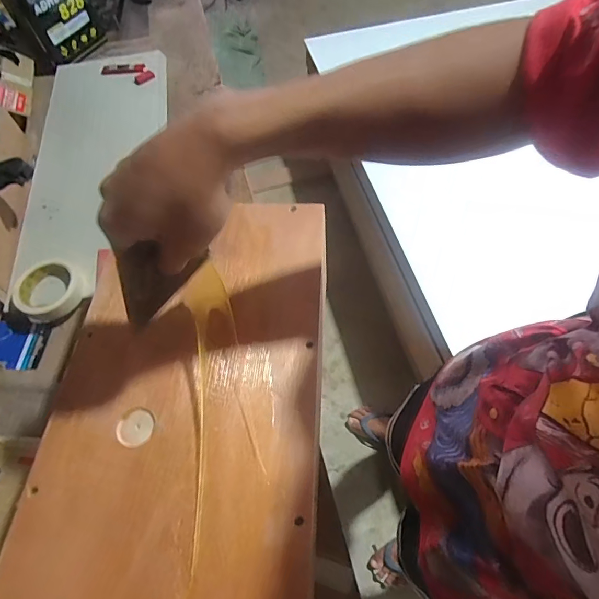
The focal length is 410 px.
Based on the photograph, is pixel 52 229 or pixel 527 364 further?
pixel 52 229

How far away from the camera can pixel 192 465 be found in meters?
0.36

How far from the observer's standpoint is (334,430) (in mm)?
1353

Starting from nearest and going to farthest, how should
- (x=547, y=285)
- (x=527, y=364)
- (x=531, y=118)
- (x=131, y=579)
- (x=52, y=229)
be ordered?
(x=531, y=118) < (x=131, y=579) < (x=527, y=364) < (x=52, y=229) < (x=547, y=285)

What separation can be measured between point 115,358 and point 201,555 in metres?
0.20

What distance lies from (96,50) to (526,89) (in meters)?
1.17

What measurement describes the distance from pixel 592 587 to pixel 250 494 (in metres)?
0.23

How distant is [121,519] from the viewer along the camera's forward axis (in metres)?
0.34

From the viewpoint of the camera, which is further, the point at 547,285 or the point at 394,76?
the point at 547,285

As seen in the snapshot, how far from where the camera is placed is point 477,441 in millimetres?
394

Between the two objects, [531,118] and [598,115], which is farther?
[531,118]

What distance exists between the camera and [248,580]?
313 mm

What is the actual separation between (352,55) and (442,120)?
5.952 ft

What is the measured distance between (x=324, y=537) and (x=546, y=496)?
285 mm

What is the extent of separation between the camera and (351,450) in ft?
4.33

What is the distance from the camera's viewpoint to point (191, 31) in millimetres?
1083

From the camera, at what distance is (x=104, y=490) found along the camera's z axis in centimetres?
35.4

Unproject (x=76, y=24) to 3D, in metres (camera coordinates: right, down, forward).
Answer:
(-0.549, -0.676, 1.004)

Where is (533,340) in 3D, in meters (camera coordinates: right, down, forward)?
(0.241, 0.042, 0.420)

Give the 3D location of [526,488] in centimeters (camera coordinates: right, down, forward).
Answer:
(15.3, 12.8, 27.6)

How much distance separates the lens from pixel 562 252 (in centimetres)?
97.4

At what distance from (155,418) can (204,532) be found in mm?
110

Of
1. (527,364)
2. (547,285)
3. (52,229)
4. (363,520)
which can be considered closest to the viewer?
(527,364)
